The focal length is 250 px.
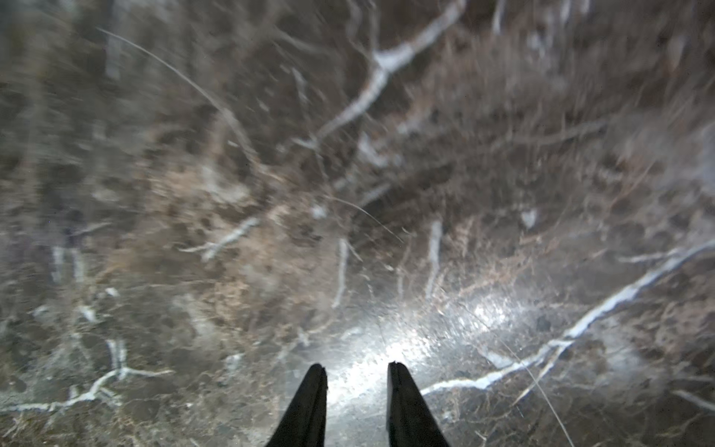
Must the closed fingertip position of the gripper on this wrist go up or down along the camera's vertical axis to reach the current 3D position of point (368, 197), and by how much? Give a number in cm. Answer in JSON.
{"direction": "up", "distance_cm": 6.7}

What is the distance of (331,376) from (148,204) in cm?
15.7

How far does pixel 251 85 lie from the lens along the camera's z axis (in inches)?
5.39

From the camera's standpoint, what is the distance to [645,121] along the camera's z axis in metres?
0.109

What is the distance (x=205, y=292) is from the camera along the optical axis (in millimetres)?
166

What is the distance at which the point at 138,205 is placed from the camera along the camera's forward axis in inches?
6.42

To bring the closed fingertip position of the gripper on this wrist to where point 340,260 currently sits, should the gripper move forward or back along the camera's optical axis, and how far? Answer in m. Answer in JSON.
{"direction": "forward", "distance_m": 0.050}

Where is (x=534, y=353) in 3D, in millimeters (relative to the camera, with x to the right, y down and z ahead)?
(98, 62, 135)

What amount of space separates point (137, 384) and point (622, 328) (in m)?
0.315

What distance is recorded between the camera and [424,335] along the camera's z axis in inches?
5.68

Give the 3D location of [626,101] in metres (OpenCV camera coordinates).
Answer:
(0.119, -0.052, 0.109)

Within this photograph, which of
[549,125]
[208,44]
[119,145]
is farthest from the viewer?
[119,145]

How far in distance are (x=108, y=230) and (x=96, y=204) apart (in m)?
0.017

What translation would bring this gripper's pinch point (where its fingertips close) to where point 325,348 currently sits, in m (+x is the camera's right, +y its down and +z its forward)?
(-0.018, 0.019, 0.062)

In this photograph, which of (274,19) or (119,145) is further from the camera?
(119,145)

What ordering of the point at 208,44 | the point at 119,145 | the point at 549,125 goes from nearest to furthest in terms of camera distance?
the point at 549,125
the point at 208,44
the point at 119,145

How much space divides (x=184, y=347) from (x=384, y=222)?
0.540 ft

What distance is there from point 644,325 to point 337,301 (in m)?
0.156

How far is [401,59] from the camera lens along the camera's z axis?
0.400 feet

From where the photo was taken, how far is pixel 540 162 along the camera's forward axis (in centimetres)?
11.9

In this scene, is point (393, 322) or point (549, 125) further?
point (393, 322)

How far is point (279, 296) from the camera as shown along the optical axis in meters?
0.157

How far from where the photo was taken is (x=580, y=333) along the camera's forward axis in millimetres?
129

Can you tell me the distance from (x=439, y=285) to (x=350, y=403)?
0.093 metres

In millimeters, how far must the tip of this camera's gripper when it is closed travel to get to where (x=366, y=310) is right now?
54

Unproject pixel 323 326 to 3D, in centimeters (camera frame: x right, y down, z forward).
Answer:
(-1.9, 5.6, 15.5)
